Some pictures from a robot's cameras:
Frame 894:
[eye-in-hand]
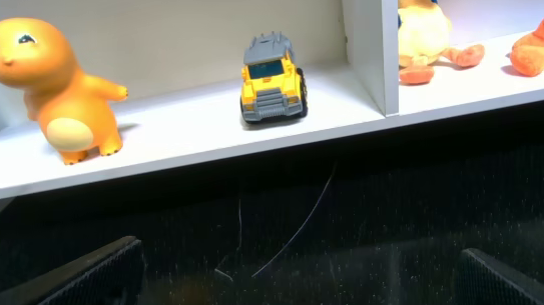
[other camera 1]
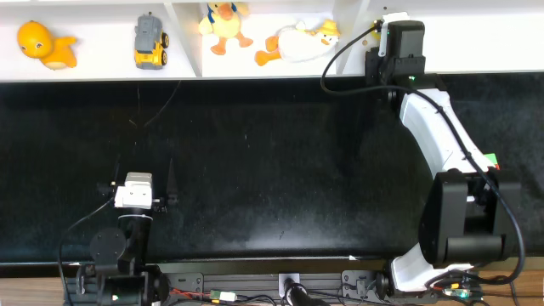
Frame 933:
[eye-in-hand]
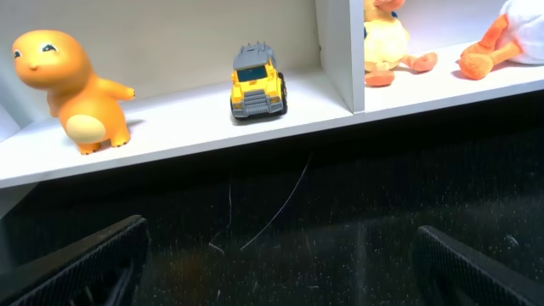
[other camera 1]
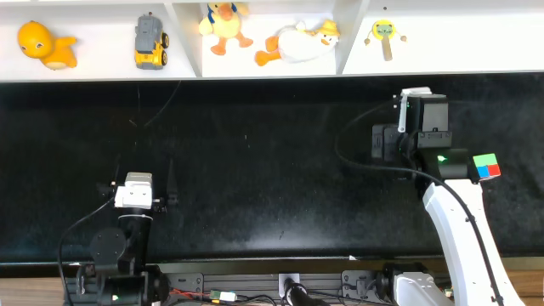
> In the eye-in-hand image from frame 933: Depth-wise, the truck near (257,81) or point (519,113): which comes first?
truck near (257,81)
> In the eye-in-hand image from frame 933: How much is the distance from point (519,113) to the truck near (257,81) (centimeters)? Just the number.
37.0
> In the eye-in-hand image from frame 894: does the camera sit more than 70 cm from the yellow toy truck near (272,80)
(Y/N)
N
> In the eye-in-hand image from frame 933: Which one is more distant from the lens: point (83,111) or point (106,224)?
point (106,224)
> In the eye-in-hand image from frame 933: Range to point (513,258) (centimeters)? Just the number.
22.3
